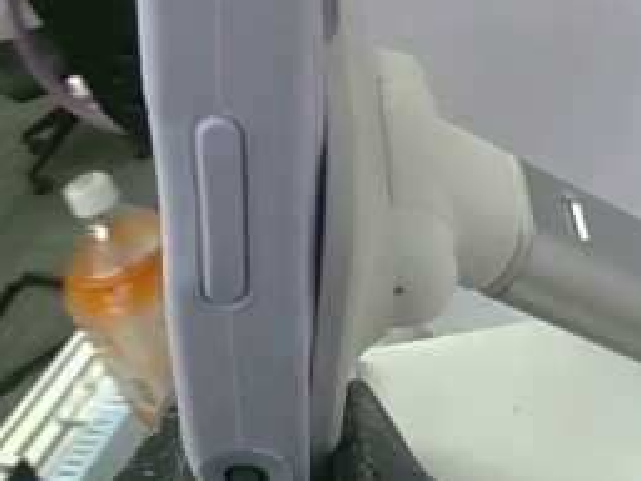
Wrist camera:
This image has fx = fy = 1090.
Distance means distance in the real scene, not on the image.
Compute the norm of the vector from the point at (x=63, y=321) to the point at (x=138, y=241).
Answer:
6.4 feet
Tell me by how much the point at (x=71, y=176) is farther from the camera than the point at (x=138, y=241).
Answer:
8.4 feet
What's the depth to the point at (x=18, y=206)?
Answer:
10.6 feet
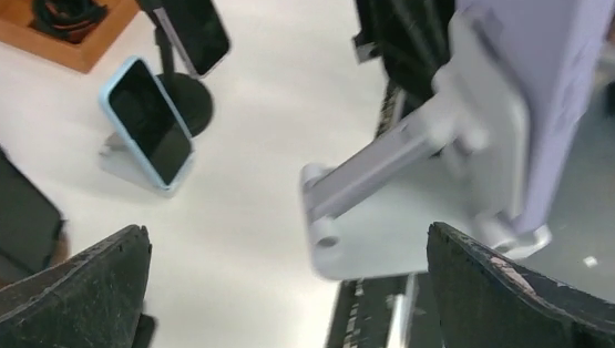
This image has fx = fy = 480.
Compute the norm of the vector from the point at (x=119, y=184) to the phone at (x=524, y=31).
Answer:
1.8 feet
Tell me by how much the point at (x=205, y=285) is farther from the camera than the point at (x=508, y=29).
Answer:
1.3 feet
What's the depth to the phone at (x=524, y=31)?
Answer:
0.5 feet
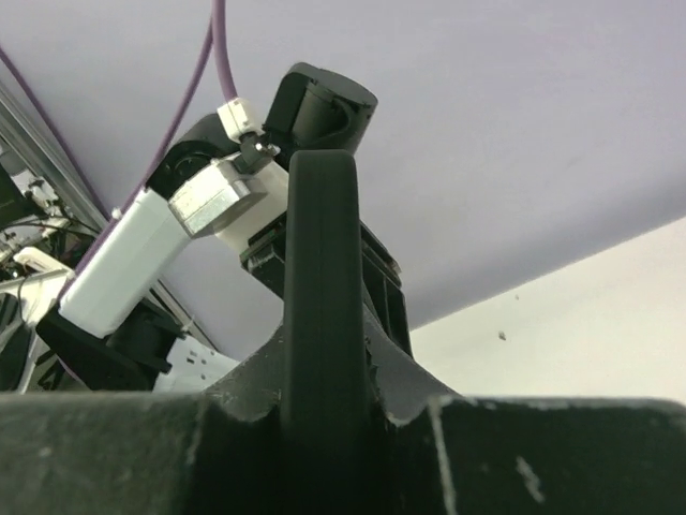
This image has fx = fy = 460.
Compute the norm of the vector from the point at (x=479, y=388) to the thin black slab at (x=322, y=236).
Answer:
2.0 feet
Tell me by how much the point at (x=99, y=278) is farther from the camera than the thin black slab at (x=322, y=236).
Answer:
1.0 feet
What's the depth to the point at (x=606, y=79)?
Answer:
2.2 feet
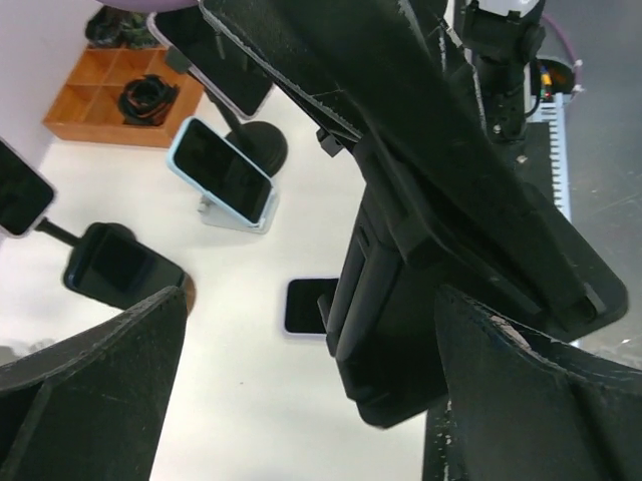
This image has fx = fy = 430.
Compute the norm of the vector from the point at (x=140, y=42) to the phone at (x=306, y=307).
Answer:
1.9 feet
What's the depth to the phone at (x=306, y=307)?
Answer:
1.8 feet
